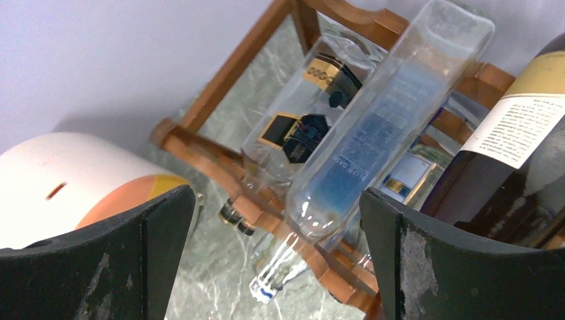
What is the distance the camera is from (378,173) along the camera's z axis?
0.223 metres

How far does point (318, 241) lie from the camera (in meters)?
0.236

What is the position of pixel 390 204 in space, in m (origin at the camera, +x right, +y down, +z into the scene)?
(0.040, 0.018, 0.112)

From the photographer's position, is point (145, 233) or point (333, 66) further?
point (333, 66)

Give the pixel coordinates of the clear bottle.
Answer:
(373, 147)

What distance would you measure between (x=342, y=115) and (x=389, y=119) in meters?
0.035

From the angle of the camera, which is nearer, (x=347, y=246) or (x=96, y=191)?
(x=96, y=191)

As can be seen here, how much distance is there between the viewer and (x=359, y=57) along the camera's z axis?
326 mm

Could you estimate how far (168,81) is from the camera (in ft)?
1.731

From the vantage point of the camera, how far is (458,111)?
326 millimetres

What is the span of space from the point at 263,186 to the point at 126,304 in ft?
0.878

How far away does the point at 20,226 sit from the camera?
31.3 cm

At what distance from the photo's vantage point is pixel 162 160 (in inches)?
22.47

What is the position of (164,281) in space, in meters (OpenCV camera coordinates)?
(-0.050, 0.050, 0.116)

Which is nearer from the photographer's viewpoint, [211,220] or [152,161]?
[211,220]

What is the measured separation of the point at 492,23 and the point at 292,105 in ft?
0.632

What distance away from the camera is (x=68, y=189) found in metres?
0.323

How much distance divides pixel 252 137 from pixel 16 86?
309 mm
